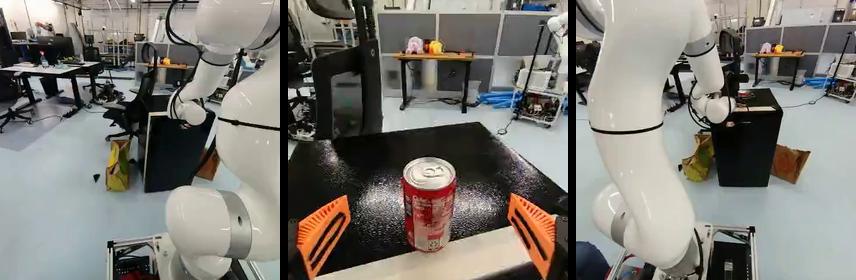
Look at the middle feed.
- I want to know how far the spot at (321, 169) is from the camera.
- 0.391 m
- how far is it the red drink can at (428, 208) to the fridge at (386, 156)
- 0.248 m
- Relative to the camera, is the red drink can at (428, 208) farther off than the fridge at (386, 156)? Answer yes or no.
- No
- The spot at (388, 228) — depth?
- 0.275 m
- Depth to the spot at (479, 20), please.
- 2.814 m
